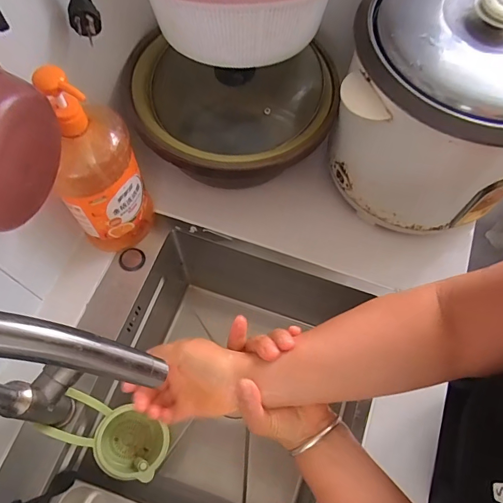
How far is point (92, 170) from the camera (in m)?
0.46
